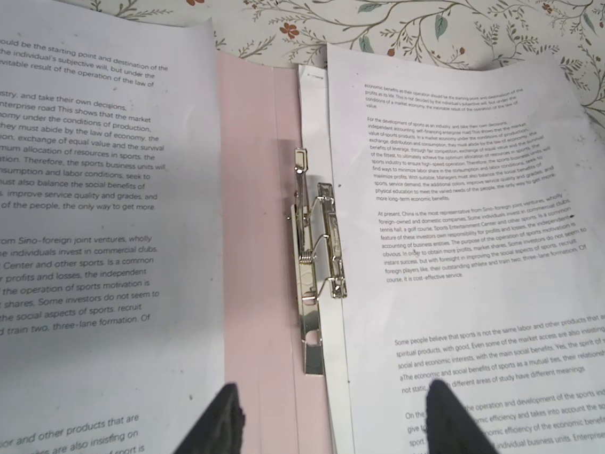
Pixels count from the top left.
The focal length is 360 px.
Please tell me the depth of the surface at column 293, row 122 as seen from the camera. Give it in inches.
10.1 inches
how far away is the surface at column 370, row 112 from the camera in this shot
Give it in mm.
273 millimetres
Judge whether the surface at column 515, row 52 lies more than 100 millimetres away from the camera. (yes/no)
Yes
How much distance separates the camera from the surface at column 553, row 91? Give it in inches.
12.2 inches
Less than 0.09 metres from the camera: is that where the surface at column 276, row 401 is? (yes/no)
No
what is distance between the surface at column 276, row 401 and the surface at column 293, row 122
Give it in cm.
16.8 centimetres
